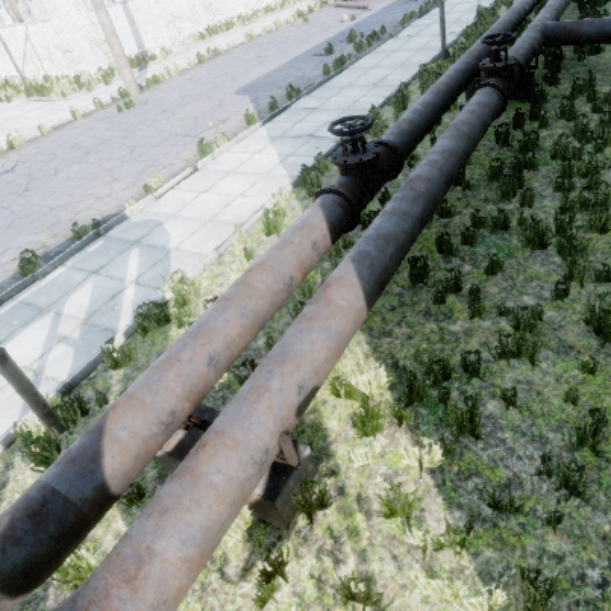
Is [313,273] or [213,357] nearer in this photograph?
[213,357]

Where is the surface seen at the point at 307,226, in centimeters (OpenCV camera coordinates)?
(4, -101, 605)

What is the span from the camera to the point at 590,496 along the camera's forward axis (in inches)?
157

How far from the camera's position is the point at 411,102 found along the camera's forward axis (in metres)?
12.4

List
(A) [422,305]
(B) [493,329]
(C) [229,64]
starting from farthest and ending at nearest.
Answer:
(C) [229,64], (A) [422,305], (B) [493,329]

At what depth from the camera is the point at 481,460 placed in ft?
15.1

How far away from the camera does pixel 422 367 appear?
18.4 ft

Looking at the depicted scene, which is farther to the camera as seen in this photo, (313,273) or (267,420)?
(313,273)

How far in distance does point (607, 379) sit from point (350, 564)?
3.15 meters

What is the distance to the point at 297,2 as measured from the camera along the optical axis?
31.8m

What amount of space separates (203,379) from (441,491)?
7.93ft

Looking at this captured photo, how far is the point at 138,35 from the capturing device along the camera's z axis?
81.2 feet

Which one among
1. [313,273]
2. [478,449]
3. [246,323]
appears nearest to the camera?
[478,449]

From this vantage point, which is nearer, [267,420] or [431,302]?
[267,420]

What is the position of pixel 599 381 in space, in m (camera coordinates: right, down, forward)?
(3.07, 0.77, 4.92)

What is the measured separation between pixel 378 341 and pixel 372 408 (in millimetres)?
1290

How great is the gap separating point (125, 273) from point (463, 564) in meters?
6.93

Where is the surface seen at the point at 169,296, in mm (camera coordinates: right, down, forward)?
(-2080, -181, 7703)

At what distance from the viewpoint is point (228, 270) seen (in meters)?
7.71

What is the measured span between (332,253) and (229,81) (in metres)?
13.5

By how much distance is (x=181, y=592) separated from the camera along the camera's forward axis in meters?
3.40

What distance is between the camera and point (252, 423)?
3.95 meters

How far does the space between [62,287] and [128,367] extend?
2.95 m
